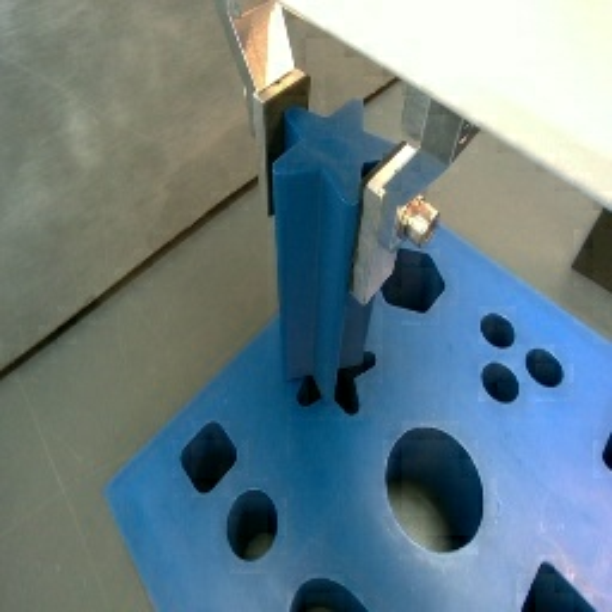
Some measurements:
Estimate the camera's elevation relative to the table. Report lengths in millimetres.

It's 218mm up.

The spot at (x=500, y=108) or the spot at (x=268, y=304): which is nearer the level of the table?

It's the spot at (x=268, y=304).

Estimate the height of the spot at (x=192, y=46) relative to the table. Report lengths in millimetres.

It's 84mm up.

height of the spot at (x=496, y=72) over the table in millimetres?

Its height is 187mm.

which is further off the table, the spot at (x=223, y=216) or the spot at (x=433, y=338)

It's the spot at (x=433, y=338).

